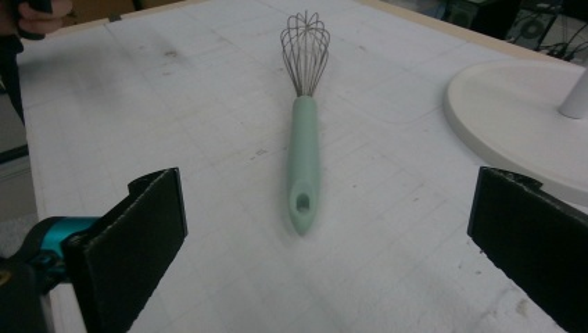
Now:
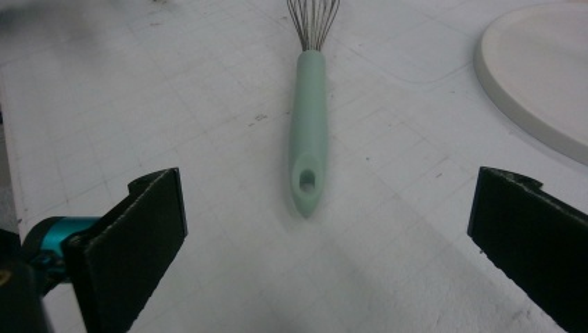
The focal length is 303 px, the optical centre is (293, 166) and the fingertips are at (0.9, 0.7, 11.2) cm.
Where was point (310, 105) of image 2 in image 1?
[304, 140]
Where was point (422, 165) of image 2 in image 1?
[401, 191]
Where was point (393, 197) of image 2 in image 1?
[377, 218]
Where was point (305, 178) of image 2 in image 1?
[301, 201]
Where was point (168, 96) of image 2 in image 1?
[179, 134]
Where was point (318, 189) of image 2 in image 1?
[312, 211]
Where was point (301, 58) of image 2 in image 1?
[296, 103]
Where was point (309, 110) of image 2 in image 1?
[304, 144]
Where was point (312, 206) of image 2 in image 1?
[307, 225]
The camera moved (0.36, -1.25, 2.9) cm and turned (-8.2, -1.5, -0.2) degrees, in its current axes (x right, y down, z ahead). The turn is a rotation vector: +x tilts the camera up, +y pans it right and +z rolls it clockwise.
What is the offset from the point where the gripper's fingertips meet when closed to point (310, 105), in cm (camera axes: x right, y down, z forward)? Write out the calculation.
Match in image 1: (304, 140)
Lens distortion: small, but the parallax is too slight for a reliable depth
Depth by eye ≈ 19.5 cm
Right of the camera = (x - centre x) * depth / focal length = (310 - 293) * 19.5 / 303 = 1.1 cm
Down from the camera = (y - centre y) * depth / focal length = (105 - 166) * 19.5 / 303 = -3.9 cm
Offset = (right, down, depth) - fingertips = (1.1, -3.9, 19.5) - (0.9, 0.7, 11.2) = (0.2, -4.6, 8.3) cm
Between the fingers? no
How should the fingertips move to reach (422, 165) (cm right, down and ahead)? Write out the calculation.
Match in image 1: (401, 191)
Lens distortion: small
Corrected for the turn = (401, 191) rotated by (8.2, 1.5, 0.2) degrees = (410, 148)
Shift in y = 148 - 165 = -17 px
Pixels from centre = 148 - 166 = -18 px
Depth = (focal length * move down - pixels from centre * move ahead) / shift = (303 * (-1.25) - (-18) * 2.9) / (-17) = (-378.75 - (-52.2)) / (-17) = -326.55 / (-17) = 19.2 cm
Right of the camera = (x - centre x) * depth / focal length = (422 - 293) * 19.2 / 303 = 8.2 cm
Down from the camera = (y - centre y) * depth / focal length = (165 - 166) * 19.2 / 303 = -0.1 cm
Offset = (right, down, depth) - fingertips = (8.2, -0.1, 19.2) - (0.9, 0.7, 11.2) = (7.3, -0.8, 8.0) cm
Between the fingers? no
